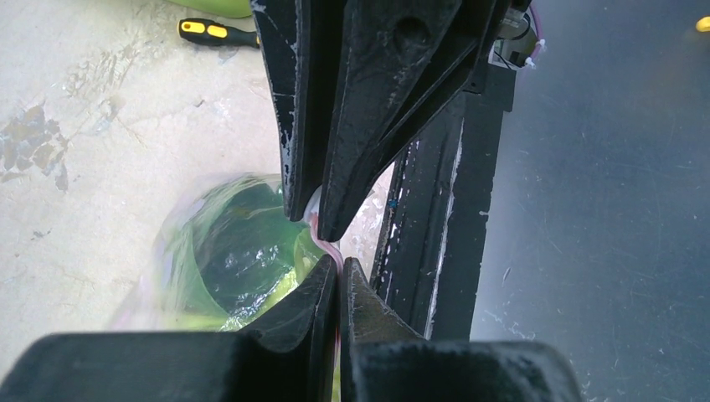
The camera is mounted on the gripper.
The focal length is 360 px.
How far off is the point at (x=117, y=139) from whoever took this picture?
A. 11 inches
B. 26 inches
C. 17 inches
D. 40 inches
C. 17 inches
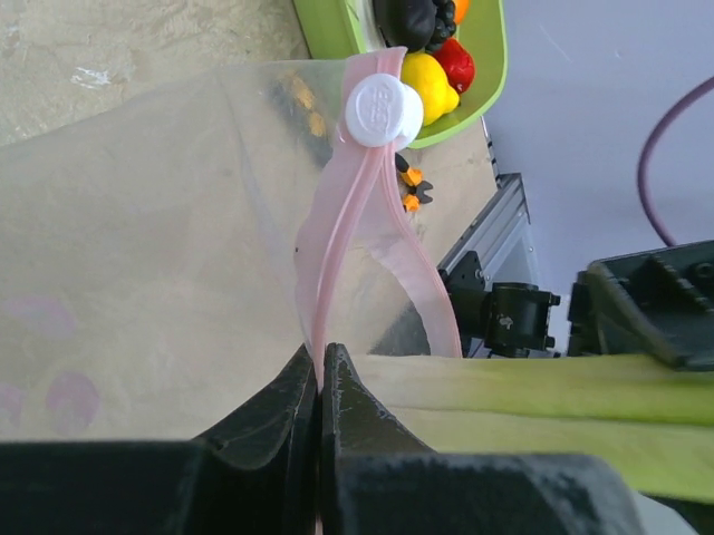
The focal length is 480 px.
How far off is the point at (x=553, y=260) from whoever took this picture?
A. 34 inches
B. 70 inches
A. 34 inches
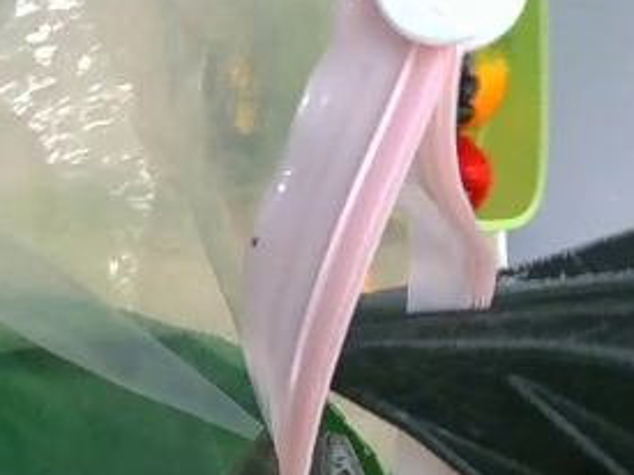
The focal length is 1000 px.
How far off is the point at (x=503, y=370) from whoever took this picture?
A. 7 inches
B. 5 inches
A. 7 inches
